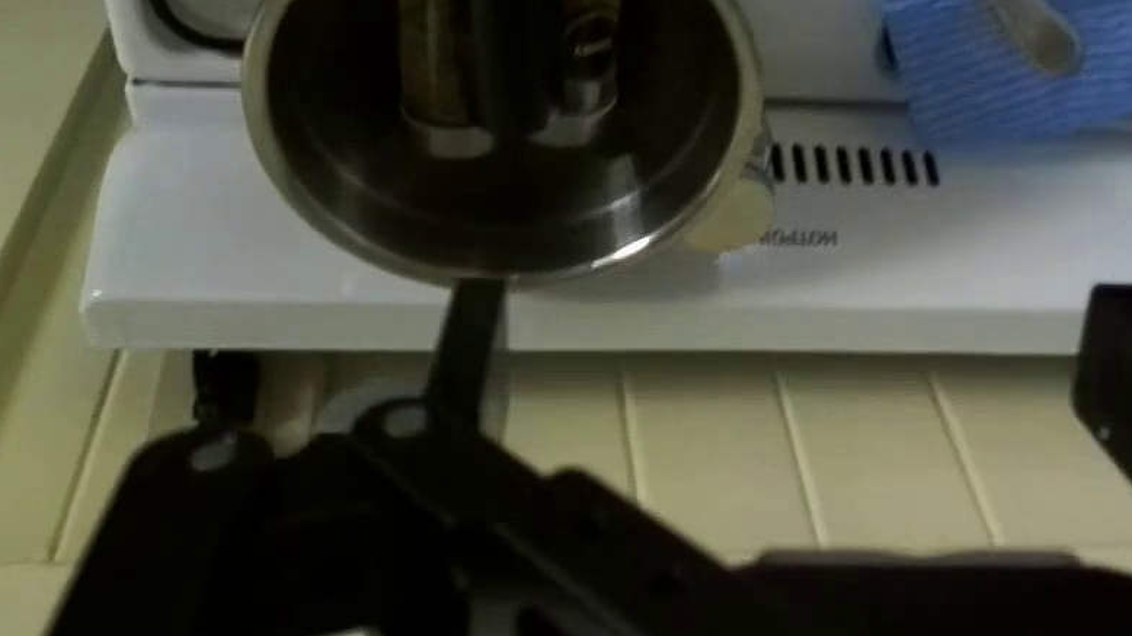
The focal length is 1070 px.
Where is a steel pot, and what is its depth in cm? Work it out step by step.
Location: (504, 118)
Opposite edges: (243, 96), (751, 37)
Apparent size = √((751 − 243)² + (96 − 37)²) = 511 px
Real size ≈ 16.8 cm
Distance = focal length × real size / apparent size = 1070 × 16.8 / 511 = 35.2 cm
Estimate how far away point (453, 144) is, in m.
0.416
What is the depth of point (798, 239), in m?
0.482
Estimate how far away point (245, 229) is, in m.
0.469
